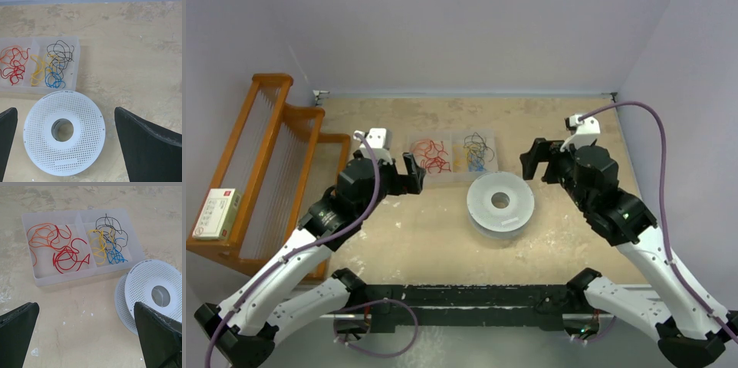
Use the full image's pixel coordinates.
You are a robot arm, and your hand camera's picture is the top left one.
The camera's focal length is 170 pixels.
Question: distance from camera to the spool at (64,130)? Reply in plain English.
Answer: The spool at (64,130) has a depth from the camera of 17.5 in.

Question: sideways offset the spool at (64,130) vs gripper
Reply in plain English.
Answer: The lateral offset of the spool at (64,130) from the gripper fingertips is 0.2 in to the left.

